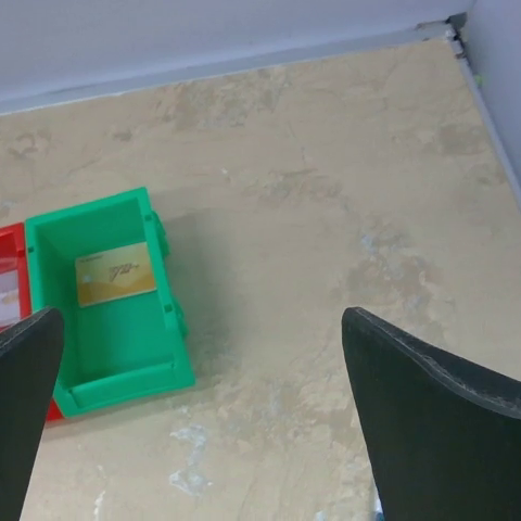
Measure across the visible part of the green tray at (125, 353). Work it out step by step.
Physical size ≈ 18.5 cm
Opposite edges: (82, 204), (129, 399)
Size in pixels = sqrt((129 - 82)^2 + (399 - 204)^2) = 201 px
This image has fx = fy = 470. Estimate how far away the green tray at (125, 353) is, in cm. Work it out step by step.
Depth = focal length * physical size / size in pixels = 470 * 18.5 / 201 = 43.3 cm
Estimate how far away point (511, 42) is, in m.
0.479
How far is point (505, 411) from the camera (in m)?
0.070
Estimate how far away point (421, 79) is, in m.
0.536
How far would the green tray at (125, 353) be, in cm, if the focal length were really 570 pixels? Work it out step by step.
Depth = focal length * physical size / size in pixels = 570 * 18.5 / 201 = 52.5 cm
